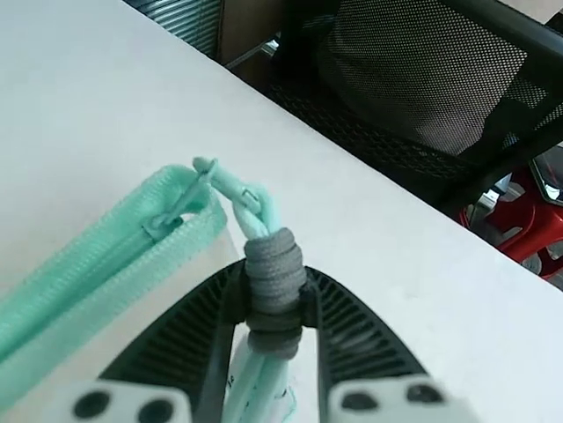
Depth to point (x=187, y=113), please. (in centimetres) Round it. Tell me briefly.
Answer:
The distance from the camera to point (x=187, y=113) is 44 centimetres.
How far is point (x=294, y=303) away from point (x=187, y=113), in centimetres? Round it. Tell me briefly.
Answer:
Taking depth into account, point (x=294, y=303) and point (x=187, y=113) are 36 centimetres apart.
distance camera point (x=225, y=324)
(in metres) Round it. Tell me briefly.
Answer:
In this image, the depth of point (x=225, y=324) is roughly 0.11 metres.
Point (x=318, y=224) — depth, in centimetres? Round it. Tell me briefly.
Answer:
From the viewpoint of this photo, point (x=318, y=224) is 42 centimetres away.
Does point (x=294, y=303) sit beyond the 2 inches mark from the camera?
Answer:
yes
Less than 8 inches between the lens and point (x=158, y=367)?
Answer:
yes
